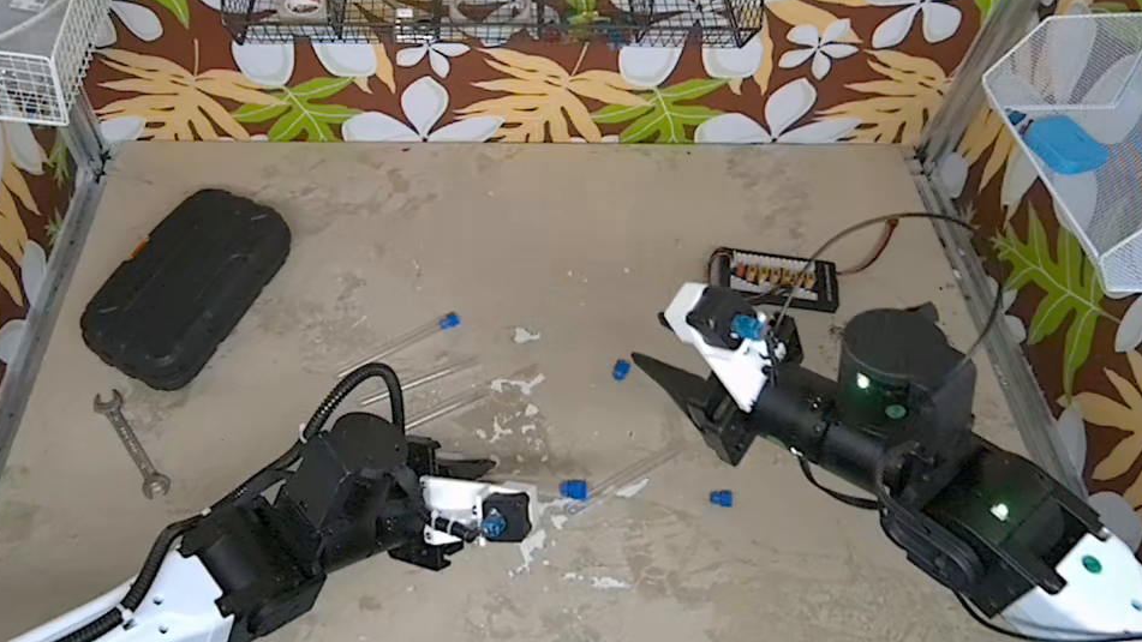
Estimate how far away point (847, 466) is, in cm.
56.4
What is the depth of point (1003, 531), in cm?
49.1
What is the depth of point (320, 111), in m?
1.22
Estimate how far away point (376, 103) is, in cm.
120.5
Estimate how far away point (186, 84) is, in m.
1.18
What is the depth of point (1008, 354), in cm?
108.3
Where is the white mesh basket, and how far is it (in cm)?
(1122, 118), 89.9 cm
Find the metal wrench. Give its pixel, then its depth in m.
(155, 485), 0.920 m
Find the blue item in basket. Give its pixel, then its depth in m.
(1069, 149), 0.868 m
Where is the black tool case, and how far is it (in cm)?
(187, 288), 100.5 cm
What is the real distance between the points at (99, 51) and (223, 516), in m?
0.75
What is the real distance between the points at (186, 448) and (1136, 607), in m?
0.82
